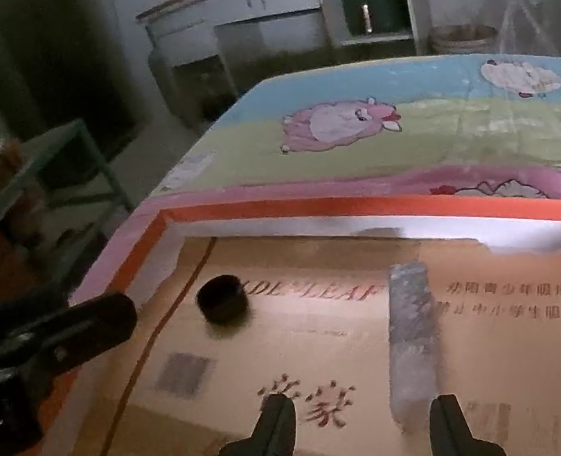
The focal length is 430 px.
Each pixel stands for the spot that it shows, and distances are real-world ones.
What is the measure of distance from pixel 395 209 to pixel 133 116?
114.49 inches

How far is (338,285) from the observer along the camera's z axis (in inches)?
9.33

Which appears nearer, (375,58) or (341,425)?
(341,425)

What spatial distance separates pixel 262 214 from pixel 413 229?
3.84 inches

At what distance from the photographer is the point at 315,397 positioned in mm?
187

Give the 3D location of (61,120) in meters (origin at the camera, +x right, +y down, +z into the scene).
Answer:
(-1.344, -0.679, 2.304)

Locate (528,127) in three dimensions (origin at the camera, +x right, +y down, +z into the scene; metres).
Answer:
(0.197, -0.090, 0.303)

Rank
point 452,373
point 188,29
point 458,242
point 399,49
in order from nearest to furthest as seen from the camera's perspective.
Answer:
point 452,373
point 458,242
point 399,49
point 188,29

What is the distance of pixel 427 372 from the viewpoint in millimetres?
153

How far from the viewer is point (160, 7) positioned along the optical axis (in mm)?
1712

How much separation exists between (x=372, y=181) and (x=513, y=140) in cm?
11.9

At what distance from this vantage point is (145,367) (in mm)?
242

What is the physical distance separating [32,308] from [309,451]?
143mm

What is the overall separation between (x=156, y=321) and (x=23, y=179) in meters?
1.249

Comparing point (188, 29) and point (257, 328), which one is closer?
point (257, 328)

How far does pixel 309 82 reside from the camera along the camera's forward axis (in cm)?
52.4

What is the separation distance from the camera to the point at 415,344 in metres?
0.165

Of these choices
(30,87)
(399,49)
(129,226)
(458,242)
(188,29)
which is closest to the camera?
(458,242)

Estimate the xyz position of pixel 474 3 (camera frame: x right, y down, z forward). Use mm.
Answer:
(781, -1033, 1569)

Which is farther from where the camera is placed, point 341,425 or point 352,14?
point 352,14

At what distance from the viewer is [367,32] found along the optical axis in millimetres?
1551

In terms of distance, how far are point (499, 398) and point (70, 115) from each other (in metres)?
2.730

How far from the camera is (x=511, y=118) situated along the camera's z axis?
32.0 cm
